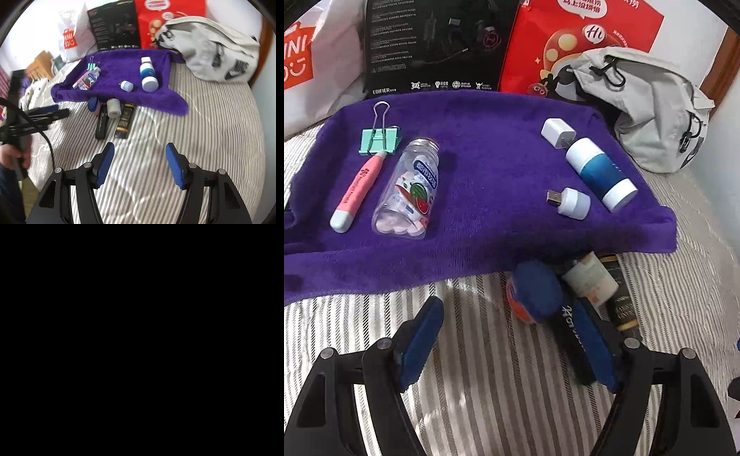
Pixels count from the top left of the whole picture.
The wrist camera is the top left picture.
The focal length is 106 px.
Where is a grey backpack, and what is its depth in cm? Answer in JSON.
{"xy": [215, 51], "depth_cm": 17.0}
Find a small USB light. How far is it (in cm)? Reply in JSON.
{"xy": [126, 85], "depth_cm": 23.6}
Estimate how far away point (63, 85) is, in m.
0.270
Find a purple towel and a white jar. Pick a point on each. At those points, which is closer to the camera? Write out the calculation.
Purple towel: pixel (121, 69), depth ≈ 30.7 cm
White jar: pixel (113, 108), depth ≈ 20.5 cm
Depths: 20.5 < 30.7
Answer: white jar
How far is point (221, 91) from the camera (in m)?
0.234
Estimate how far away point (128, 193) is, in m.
0.148
